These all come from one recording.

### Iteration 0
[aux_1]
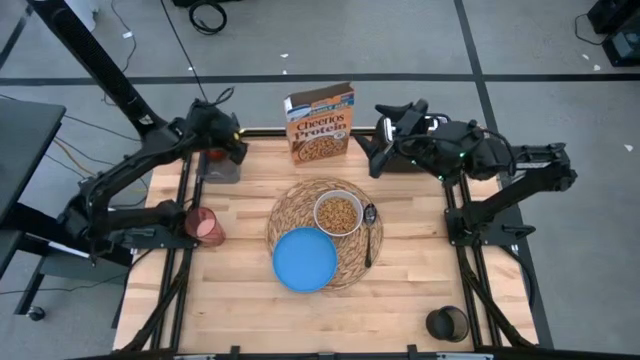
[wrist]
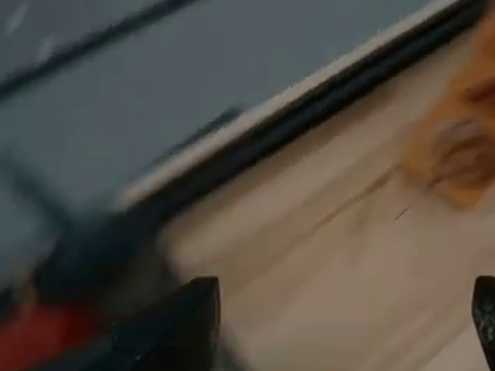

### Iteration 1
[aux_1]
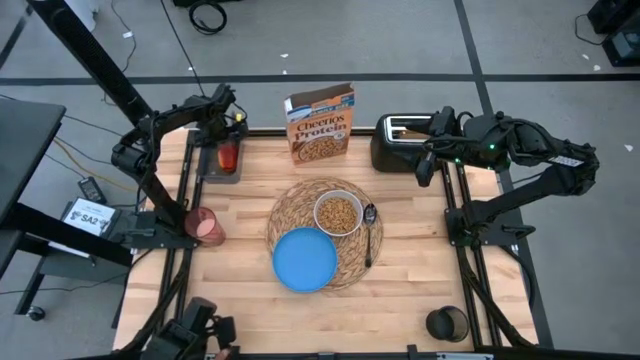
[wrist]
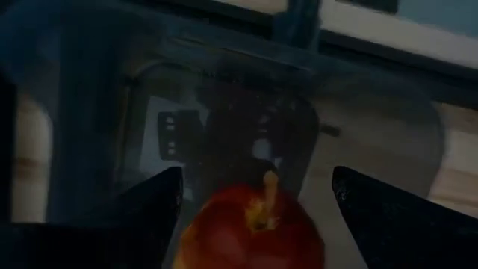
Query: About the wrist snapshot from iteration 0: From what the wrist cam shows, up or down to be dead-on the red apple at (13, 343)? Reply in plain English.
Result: Camera frame says down.
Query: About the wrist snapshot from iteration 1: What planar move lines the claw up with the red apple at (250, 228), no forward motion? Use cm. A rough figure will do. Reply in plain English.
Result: 1 centimeter left and 1 centimeter down to line up with the red apple at (250, 228).
